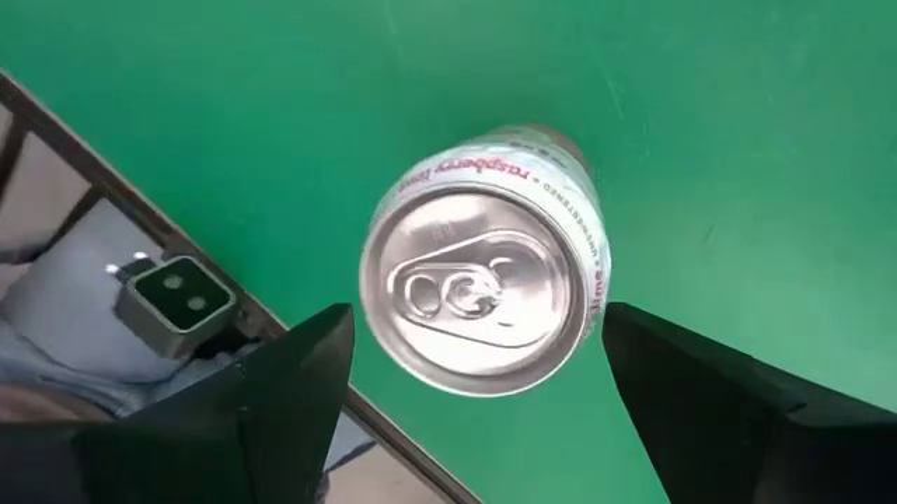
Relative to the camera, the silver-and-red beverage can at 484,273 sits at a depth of 11 centimeters.
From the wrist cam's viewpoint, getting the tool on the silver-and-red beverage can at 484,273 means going up.
